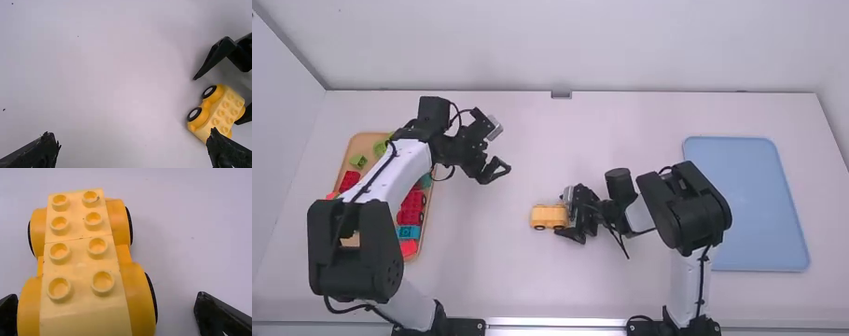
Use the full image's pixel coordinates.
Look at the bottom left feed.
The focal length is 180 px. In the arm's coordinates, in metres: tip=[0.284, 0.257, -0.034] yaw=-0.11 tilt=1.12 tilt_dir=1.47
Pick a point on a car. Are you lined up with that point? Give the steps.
Car: at (80, 259)
Going straight down, the gripper lands at: (107, 303)
Offset right in the image ≈ -0.010 m
Offset up in the image ≈ 0.008 m
Image right, in the arm's axes = (cos(yaw), sin(yaw)) = (cos(-0.11), sin(-0.11)) = (0.994, -0.110)
Image up, in the arm's axes = (-sin(yaw), cos(yaw)) = (0.110, 0.994)
Move = offset right × image right + offset up × image up = -0.010 × (0.994, -0.110) + 0.008 × (0.110, 0.994) = (-0.009, 0.009) m
Goal = tip + move = (0.284, 0.257) + (-0.009, 0.009) = (0.275, 0.266) m
Length of the move = √((-0.009)² + 0.009²) = 0.013 m
Lined up (within 0.02 m)? 0.013 < 0.02, so yes
